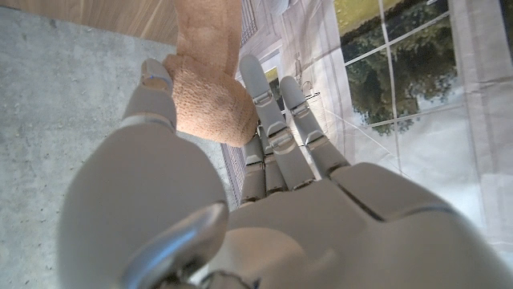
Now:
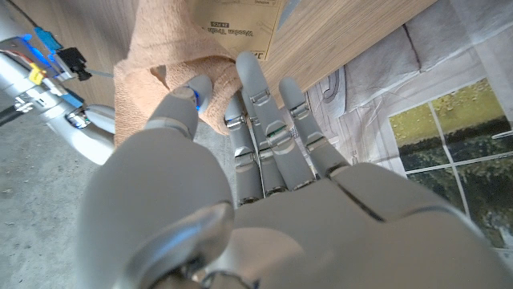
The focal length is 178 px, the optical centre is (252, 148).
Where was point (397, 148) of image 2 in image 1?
[338, 38]
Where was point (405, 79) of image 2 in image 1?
out of view
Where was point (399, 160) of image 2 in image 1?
[340, 51]
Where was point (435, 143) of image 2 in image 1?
[375, 23]
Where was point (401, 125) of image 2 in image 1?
[345, 9]
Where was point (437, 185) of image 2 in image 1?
[371, 71]
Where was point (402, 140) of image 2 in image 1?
[344, 28]
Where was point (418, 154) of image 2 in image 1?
[357, 40]
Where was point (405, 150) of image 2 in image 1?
[346, 39]
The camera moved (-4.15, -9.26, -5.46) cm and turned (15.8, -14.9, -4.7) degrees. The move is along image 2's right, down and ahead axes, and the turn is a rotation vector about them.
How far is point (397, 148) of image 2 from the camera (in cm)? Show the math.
In image 1: (338, 38)
Lens distortion: small, but non-square pixels can throw off triangulation
Estimated depth ~ 41.8 cm
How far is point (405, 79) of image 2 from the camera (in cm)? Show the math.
In image 1: out of view, so can't triangulate
Estimated depth ~ 41.2 cm
